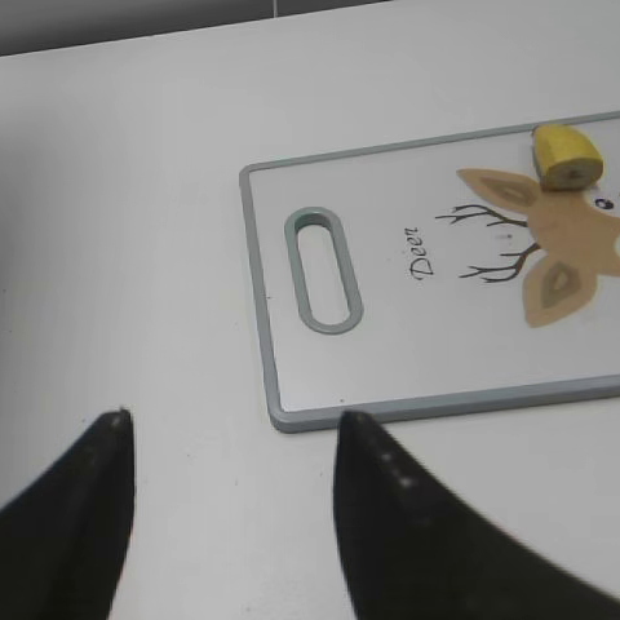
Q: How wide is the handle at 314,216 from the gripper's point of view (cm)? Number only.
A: 4.0
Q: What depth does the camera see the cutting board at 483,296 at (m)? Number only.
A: 0.392
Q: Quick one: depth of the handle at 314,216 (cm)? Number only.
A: 45.4
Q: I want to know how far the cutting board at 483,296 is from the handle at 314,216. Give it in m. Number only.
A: 0.126
